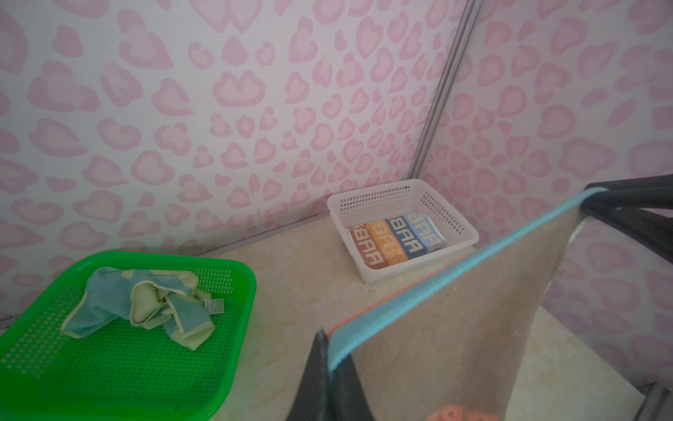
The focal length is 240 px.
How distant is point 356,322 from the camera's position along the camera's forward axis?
0.296ft

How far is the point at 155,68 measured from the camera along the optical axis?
1.293 ft

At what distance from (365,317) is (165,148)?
52.5 cm

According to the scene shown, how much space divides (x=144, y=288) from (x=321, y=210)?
0.49 meters

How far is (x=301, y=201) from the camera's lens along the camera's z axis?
72.8cm

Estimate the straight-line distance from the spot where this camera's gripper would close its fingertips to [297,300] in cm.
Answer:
49.5

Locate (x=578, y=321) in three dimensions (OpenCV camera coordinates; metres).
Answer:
(0.641, 0.268, 0.603)

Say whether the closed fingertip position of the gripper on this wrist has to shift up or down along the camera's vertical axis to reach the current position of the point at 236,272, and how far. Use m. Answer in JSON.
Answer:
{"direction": "down", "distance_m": 0.074}

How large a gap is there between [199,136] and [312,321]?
1.446 ft

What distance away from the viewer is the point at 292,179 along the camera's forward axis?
2.169 ft

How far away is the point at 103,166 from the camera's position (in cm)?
43.4

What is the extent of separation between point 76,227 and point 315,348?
62.7 cm

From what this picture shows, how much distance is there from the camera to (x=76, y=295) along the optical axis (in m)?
0.47

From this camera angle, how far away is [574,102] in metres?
0.51

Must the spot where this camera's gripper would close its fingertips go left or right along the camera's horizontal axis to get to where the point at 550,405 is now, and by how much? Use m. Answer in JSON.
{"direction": "right", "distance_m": 0.430}

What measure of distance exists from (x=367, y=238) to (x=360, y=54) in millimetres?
431

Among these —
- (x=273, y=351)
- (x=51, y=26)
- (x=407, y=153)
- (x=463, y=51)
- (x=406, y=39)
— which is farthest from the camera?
(x=407, y=153)

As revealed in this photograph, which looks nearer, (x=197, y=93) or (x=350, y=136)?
(x=197, y=93)

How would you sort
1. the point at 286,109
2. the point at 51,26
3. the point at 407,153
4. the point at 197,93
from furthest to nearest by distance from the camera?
the point at 407,153 → the point at 286,109 → the point at 197,93 → the point at 51,26

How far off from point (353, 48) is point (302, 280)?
528 mm

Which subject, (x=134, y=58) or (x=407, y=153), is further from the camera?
(x=407, y=153)

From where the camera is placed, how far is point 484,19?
607 millimetres

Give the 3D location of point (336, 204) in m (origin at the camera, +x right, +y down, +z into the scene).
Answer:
(0.023, -0.014, 0.685)

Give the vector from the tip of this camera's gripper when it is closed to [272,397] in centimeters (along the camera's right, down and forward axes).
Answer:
(-9.9, 26.8, 33.4)

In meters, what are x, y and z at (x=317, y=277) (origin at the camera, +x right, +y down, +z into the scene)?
(-0.029, 0.163, 0.607)

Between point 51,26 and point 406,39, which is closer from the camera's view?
point 51,26

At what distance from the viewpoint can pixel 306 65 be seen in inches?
20.13
